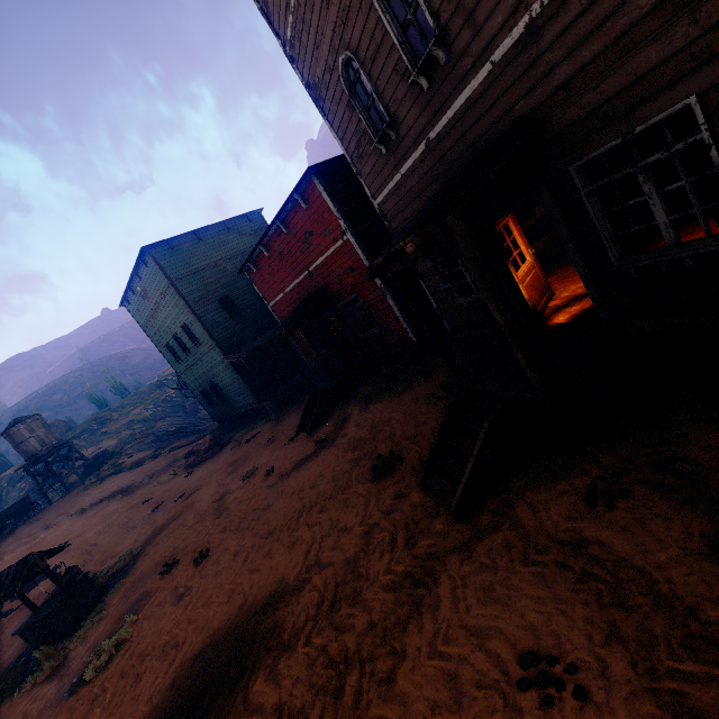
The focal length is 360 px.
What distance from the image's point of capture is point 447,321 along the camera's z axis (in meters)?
10.0

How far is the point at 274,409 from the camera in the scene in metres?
20.0

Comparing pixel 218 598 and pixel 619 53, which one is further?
pixel 218 598

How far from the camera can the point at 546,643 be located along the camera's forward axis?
129 inches

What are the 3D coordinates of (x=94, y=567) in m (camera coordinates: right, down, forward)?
(-10.40, 8.19, 14.13)

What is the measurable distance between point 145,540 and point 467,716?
559 inches

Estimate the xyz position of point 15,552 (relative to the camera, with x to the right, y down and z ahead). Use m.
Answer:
(-18.17, 10.17, 18.97)

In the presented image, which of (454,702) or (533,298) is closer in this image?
(454,702)

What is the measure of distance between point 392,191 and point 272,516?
329 inches

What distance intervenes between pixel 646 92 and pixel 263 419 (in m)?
19.2

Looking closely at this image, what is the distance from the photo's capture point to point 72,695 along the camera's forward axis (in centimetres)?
696

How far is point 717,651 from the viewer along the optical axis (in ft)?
8.62

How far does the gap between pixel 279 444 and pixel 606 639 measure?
12246mm

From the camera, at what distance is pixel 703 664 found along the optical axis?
259 centimetres

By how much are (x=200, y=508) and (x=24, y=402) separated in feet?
264

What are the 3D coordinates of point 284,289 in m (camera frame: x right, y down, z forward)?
(-3.27, -3.07, 15.72)

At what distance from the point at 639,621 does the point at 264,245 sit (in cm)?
1502

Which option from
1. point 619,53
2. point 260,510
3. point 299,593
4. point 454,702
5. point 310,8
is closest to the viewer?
point 454,702

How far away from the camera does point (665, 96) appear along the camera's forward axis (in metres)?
3.50

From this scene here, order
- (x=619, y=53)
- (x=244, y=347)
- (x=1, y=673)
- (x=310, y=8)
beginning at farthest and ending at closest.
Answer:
(x=244, y=347), (x=1, y=673), (x=310, y=8), (x=619, y=53)

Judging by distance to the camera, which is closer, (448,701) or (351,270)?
(448,701)

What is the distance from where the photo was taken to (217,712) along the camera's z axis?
4707 mm

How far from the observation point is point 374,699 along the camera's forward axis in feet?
12.2
